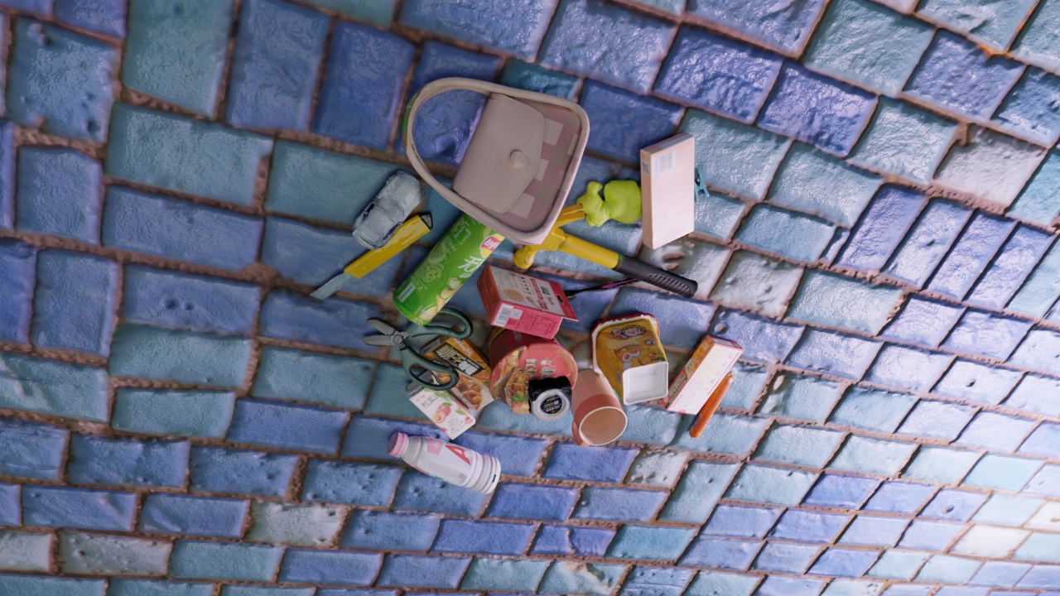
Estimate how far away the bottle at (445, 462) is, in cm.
131.1
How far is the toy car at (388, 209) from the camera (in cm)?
104.7
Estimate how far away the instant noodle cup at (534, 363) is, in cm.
119.9
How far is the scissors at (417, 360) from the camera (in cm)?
117.7
